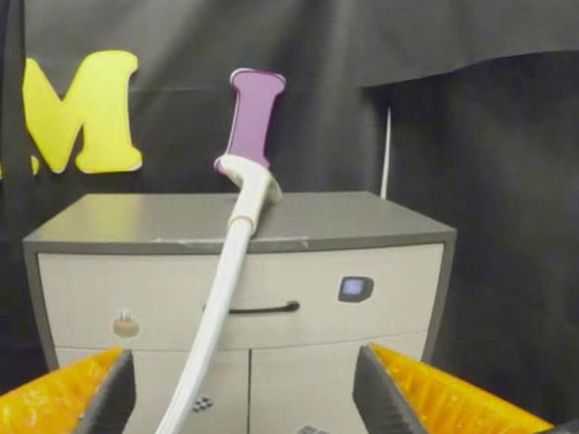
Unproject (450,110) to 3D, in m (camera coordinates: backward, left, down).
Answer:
(-0.792, -0.320, -0.232)

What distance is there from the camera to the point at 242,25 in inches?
36.88

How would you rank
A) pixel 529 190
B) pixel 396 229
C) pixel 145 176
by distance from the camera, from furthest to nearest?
pixel 145 176
pixel 529 190
pixel 396 229

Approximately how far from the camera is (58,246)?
0.424 meters

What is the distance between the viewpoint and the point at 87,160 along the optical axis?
90.1cm

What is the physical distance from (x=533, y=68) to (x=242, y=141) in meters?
0.667

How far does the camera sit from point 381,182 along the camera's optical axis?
104.2 centimetres

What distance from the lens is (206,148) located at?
3.230ft

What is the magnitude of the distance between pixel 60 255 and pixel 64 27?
2.348 ft

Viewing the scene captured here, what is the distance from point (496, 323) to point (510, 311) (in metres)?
0.044

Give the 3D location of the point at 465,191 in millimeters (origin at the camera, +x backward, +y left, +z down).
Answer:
(-783, -336, -49)

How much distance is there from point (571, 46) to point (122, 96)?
88.5 centimetres

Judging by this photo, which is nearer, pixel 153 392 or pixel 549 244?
pixel 153 392

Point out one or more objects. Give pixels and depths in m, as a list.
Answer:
- garment steamer (252, 124): 1.004 m
- grey cabinet (239, 368): 0.498 m

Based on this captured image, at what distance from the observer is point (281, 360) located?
506 millimetres

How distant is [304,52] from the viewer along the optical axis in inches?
39.10

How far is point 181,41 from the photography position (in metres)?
0.902

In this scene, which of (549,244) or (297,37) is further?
(297,37)
